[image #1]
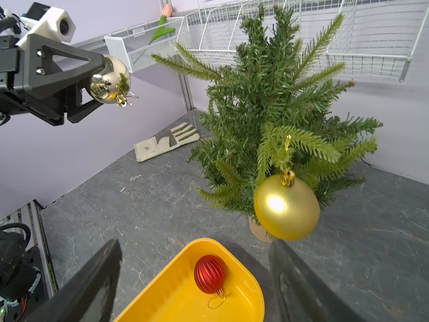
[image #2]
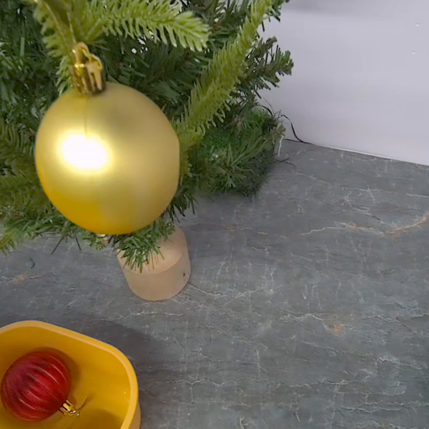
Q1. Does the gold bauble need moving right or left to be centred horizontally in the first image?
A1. left

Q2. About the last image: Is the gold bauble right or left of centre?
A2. left

